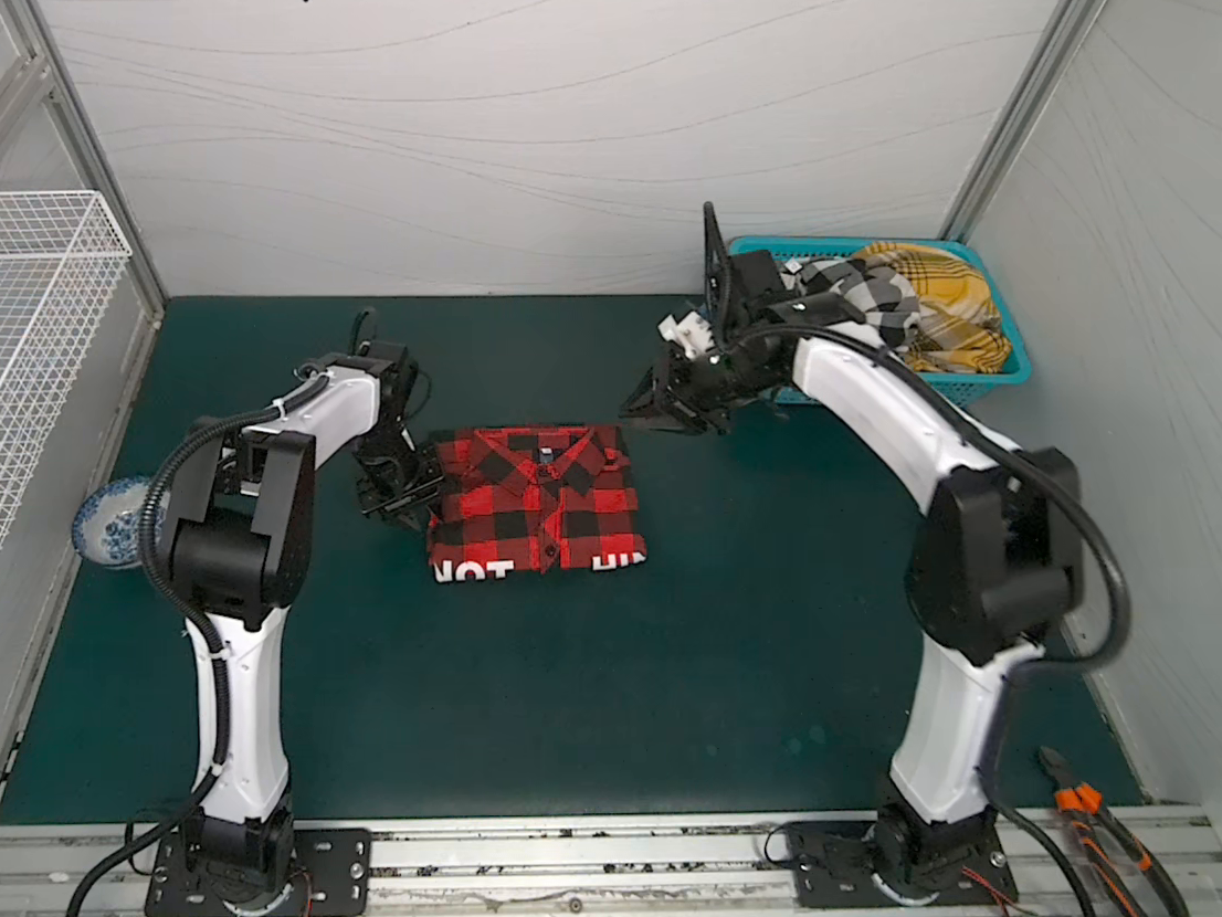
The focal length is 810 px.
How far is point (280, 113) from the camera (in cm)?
103.8
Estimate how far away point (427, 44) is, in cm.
96.6
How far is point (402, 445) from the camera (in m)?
0.884
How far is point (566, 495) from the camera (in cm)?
98.1
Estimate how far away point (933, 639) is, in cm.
56.1
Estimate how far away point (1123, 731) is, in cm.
88.4
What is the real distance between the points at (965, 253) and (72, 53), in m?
1.214
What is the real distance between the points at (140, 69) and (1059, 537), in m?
1.047
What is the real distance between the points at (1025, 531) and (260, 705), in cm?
57.2
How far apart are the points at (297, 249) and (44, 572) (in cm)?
54.3
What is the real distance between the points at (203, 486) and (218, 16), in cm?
62.4
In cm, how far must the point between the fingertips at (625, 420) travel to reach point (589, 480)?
12.1
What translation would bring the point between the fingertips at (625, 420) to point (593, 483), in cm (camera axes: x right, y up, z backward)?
-2.7, -8.3, -8.9
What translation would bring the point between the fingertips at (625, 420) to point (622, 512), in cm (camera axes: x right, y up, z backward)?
0.4, -11.3, -5.7
